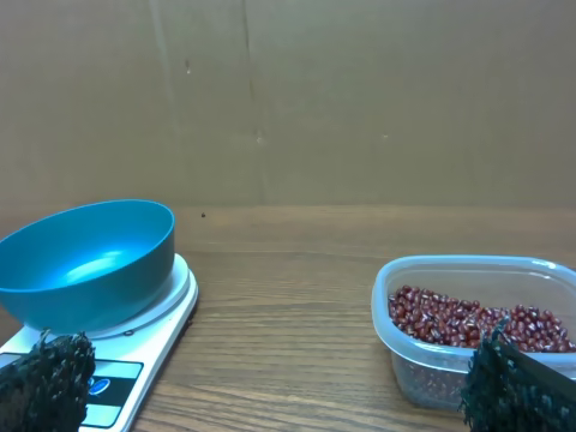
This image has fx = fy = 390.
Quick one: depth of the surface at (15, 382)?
Roughly 6.8 cm from the viewpoint.
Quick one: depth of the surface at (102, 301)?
Roughly 31.1 cm from the viewpoint.
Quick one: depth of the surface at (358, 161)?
Roughly 59.6 cm from the viewpoint.
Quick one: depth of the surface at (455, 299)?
Roughly 33.2 cm from the viewpoint.
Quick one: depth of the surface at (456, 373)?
Roughly 24.5 cm from the viewpoint.
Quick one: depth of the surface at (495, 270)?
Roughly 32.6 cm from the viewpoint.
